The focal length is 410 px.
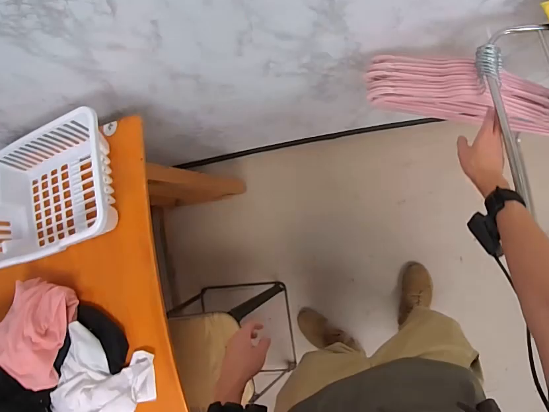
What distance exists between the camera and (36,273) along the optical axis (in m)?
0.85

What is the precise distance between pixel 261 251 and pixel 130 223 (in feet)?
2.37

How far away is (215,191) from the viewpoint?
1415 mm

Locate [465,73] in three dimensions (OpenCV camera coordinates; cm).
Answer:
(33.2, -23.9, 63.8)

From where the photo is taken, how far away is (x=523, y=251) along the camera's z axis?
1.324ft

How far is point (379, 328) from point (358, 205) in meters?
0.45

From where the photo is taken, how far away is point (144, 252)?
781mm

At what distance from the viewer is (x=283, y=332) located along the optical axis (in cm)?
137.7

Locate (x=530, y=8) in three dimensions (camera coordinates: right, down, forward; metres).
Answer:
(0.492, -0.403, 0.624)

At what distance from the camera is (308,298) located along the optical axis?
1437mm

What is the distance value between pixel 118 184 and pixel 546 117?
0.89 meters

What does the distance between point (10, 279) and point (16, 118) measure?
1.276ft

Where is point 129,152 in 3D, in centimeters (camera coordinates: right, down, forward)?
(-30.8, -10.7, 81.1)

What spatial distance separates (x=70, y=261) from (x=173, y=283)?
0.60 meters

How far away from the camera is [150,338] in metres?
0.77

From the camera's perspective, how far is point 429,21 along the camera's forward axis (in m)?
0.70

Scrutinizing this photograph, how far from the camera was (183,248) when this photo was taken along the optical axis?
1480 mm

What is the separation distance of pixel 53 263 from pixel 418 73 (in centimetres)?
88.2
